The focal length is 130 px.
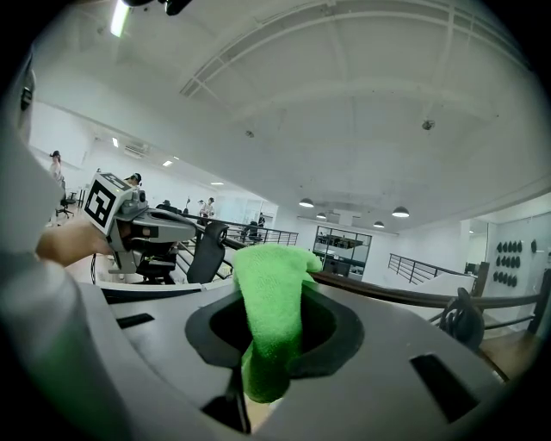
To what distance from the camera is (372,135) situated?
2349 mm

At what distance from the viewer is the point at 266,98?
2.111m

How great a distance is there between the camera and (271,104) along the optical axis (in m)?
2.249

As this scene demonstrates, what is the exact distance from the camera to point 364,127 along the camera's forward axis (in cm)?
221.7

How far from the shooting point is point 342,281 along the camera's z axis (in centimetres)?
75.7

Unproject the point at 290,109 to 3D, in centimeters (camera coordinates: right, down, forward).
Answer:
(29.6, -231.6, 232.7)

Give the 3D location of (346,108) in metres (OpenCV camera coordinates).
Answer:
(1.395, -2.173, 1.971)

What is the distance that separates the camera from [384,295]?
0.609 m

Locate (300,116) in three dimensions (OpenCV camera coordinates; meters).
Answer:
(0.519, -2.251, 2.464)

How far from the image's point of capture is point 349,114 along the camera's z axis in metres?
2.057

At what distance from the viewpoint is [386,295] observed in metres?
0.604

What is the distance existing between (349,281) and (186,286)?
88.7cm

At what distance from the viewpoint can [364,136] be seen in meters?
2.463
